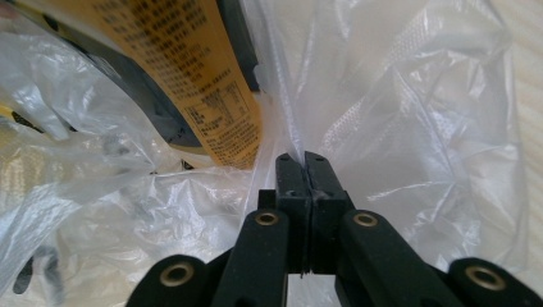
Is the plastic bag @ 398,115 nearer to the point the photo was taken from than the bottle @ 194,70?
no
